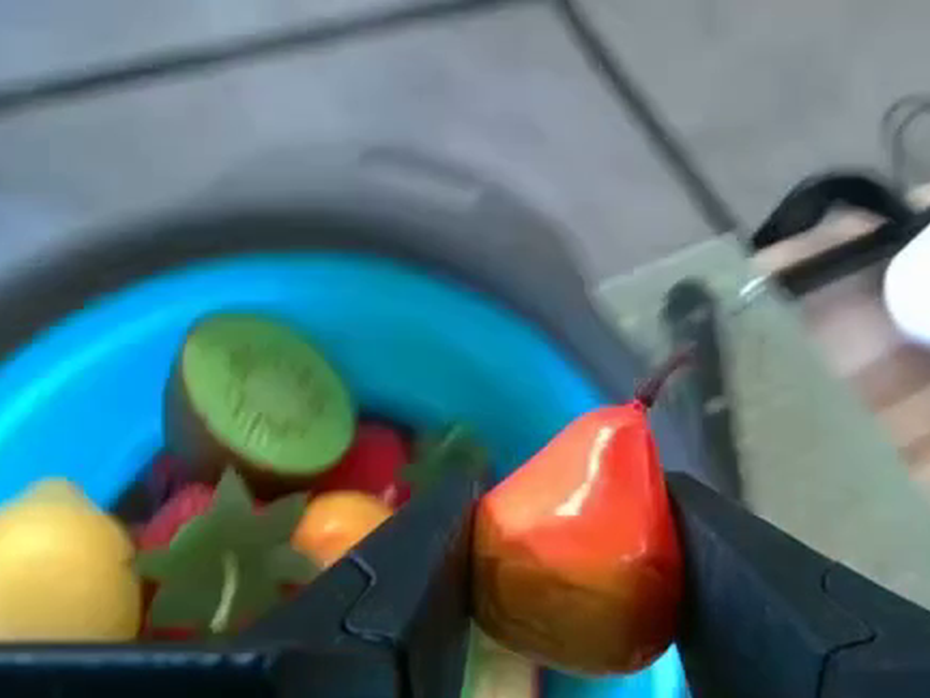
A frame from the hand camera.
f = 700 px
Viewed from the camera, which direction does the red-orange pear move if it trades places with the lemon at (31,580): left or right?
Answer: left
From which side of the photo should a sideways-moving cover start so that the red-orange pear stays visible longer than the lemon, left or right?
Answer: left
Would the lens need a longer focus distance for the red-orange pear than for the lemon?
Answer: no
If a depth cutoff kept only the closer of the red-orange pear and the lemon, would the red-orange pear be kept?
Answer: yes
